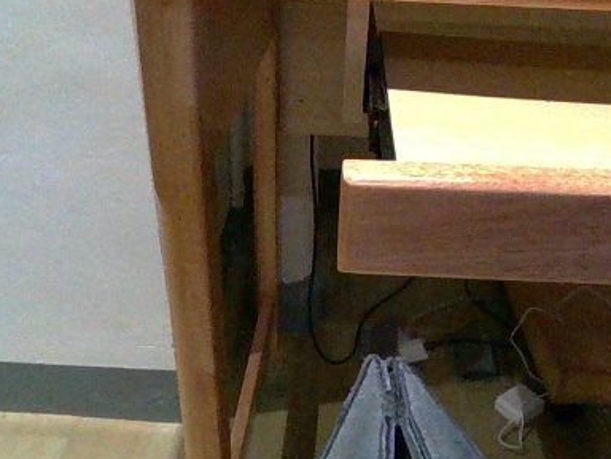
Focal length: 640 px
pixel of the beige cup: no beige cup visible
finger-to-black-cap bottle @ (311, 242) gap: no black-cap bottle in view
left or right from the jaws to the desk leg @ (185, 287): left
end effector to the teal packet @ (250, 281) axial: not found
